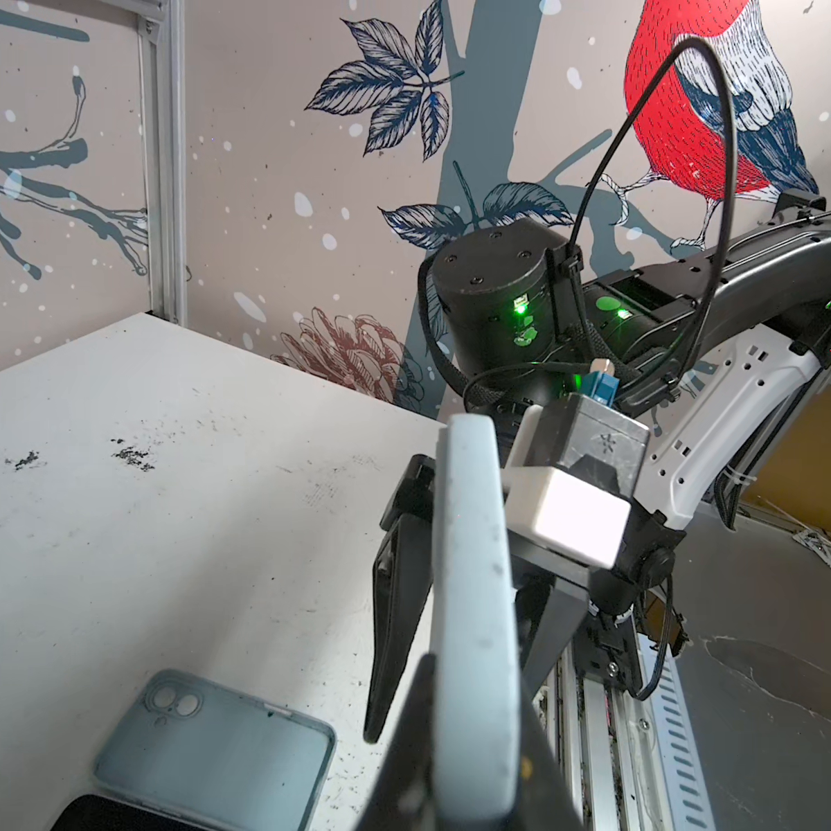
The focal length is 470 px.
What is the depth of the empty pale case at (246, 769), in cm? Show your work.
Real span ~ 15.1 cm
Edges: (117, 724), (318, 794)
Span in the image = sqrt((318 - 117)**2 + (794 - 724)**2) = 213 px
Distance from the camera = focal length * real span / span in the image = 470 * 15.1 / 213 = 33.3 cm
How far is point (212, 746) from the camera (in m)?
0.34
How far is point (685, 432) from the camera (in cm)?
45.9
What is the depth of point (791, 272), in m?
0.34
